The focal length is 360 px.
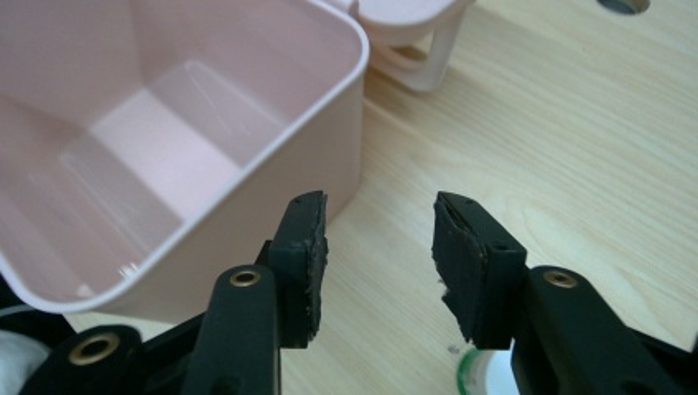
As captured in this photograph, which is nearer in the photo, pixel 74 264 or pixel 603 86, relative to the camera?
pixel 74 264

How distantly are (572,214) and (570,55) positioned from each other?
15.7 centimetres

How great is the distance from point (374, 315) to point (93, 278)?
0.622ft

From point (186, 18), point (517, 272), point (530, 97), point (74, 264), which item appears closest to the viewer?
point (517, 272)

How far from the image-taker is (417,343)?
21.8cm

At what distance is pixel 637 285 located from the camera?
0.228 meters

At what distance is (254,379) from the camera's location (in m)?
0.048

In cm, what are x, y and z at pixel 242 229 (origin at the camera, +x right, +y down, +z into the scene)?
(-4.4, 1.4, 15.0)

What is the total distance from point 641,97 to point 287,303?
1.146 ft

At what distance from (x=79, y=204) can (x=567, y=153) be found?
1.203 ft

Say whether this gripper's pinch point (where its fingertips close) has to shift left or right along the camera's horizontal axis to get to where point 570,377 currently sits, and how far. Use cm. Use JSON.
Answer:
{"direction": "right", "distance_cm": 2.3}

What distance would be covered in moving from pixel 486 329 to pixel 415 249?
6.68 inches

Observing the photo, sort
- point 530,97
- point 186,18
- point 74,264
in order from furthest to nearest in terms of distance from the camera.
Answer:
1. point 530,97
2. point 186,18
3. point 74,264

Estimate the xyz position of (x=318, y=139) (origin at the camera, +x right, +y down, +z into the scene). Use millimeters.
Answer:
(-13, -25, 153)

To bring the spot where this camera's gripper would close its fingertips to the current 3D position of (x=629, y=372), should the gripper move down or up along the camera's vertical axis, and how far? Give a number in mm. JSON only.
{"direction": "down", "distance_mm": 17}

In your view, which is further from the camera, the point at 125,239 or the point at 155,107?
the point at 155,107

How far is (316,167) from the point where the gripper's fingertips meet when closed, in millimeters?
66

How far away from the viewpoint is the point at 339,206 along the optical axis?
24.6 centimetres

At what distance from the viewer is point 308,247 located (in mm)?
76

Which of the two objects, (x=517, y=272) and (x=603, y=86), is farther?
(x=603, y=86)

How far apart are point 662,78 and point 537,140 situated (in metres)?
0.133

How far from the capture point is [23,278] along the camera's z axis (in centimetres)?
11.3

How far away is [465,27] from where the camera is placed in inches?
13.07

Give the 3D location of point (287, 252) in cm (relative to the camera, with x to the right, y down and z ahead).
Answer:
(-1.3, 1.1, 7.4)

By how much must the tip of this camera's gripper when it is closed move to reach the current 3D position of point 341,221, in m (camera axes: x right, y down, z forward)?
(-0.014, 0.011, 0.140)

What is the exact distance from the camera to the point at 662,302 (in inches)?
8.80

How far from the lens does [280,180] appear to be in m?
0.149
